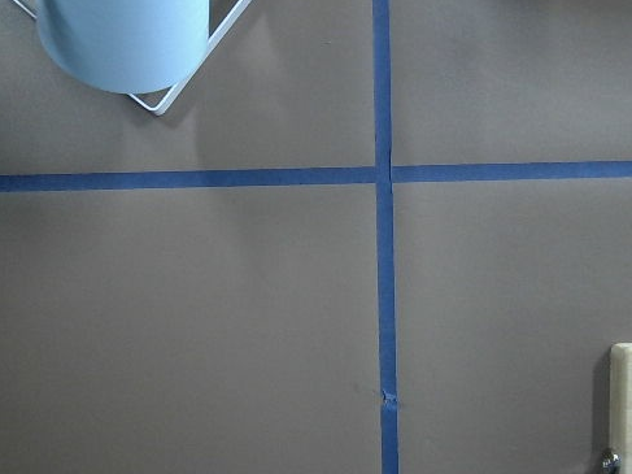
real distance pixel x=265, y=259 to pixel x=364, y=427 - 0.116 m
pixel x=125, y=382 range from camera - 0.350 m
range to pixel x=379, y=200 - 0.359 m
